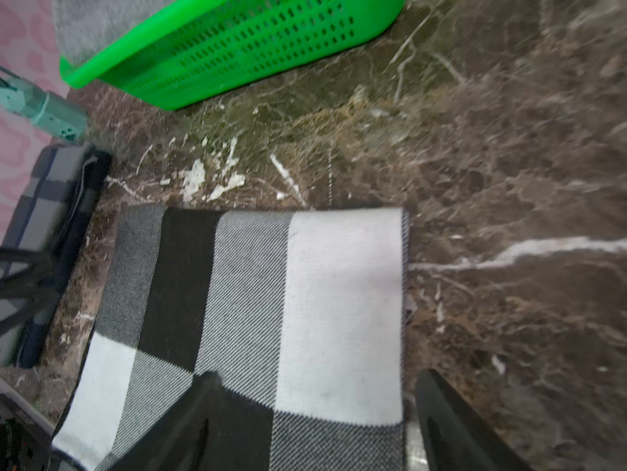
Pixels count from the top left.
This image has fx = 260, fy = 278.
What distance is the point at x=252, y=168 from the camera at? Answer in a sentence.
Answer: That's 25.3 cm.
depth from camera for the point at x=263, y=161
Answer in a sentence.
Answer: It's roughly 24.8 cm from the lens.
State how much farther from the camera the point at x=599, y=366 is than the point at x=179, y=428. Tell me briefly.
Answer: By about 5.2 cm.
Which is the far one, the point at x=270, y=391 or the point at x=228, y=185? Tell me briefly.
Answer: The point at x=228, y=185.
